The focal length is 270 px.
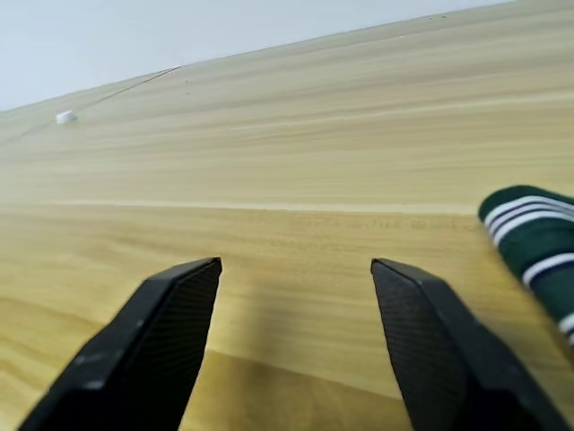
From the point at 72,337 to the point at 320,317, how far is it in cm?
11.9

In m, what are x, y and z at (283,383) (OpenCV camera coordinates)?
(-0.003, 0.052, 0.095)

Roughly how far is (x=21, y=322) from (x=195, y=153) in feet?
0.546

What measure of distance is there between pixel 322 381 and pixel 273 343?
0.023 metres

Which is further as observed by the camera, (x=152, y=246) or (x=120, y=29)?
(x=120, y=29)

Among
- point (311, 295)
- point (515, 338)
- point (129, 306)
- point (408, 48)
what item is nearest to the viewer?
point (129, 306)

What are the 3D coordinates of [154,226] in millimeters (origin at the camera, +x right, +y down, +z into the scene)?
(-89, -4, 177)

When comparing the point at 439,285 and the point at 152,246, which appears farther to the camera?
the point at 152,246

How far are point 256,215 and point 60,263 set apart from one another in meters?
0.128

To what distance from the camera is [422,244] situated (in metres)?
0.121

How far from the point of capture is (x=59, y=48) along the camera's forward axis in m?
0.575

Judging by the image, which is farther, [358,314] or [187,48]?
[187,48]

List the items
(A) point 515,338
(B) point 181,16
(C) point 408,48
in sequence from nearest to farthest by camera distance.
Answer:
(A) point 515,338 < (C) point 408,48 < (B) point 181,16

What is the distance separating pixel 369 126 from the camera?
205 mm

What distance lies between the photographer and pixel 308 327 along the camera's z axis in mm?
107

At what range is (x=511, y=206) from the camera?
0.339 ft

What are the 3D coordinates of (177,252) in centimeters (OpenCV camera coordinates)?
(-6.5, 1.1, 15.4)

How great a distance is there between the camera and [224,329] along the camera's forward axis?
0.115 m

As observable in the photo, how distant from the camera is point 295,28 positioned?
0.457m

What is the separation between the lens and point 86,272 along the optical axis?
6.27 inches

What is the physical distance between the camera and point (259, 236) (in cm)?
14.9

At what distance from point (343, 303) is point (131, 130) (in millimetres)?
350

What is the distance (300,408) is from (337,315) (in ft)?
0.113
